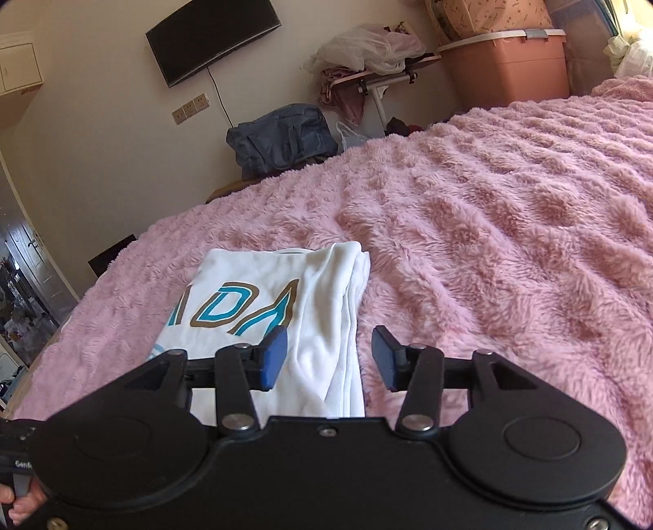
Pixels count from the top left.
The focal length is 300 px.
Distance of the surface at 461,438 from the lens (cm)?
=> In this image, the depth of the surface at 461,438 is roughly 4.9 cm.
Depth of the surface at 403,117 from the viewer (cm)?
=> The z-distance from the camera to the surface at 403,117 is 140.8 cm.
Tell me the distance from the viewpoint to the surface at 220,43. Give it in cm.
=> The surface at 220,43 appears at a camera distance of 123.4 cm.
